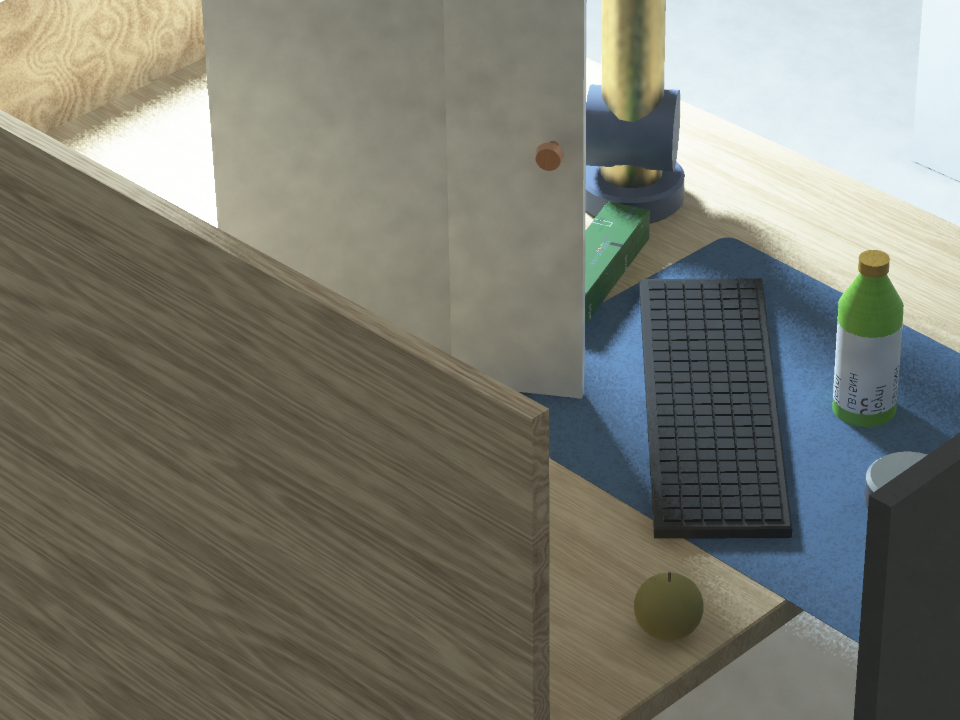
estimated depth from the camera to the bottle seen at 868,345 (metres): 3.07
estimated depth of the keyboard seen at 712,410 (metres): 3.13
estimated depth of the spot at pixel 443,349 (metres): 3.17
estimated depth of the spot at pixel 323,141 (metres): 3.04
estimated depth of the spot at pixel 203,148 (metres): 3.59
